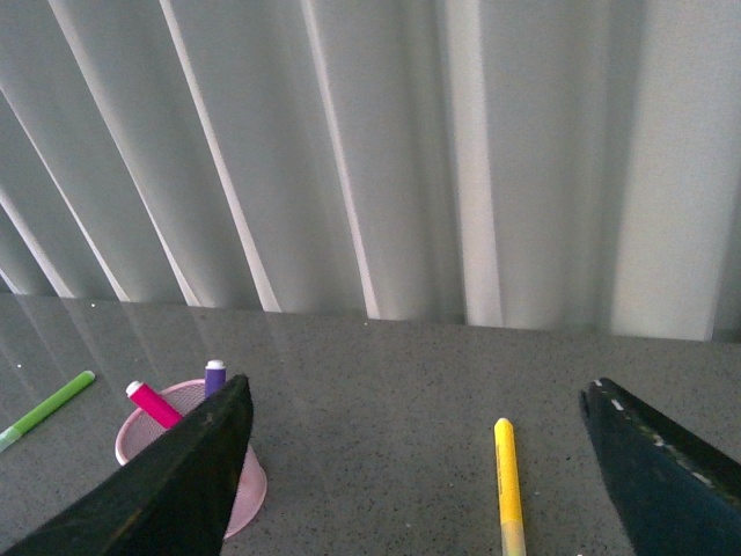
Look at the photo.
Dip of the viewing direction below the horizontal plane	28°
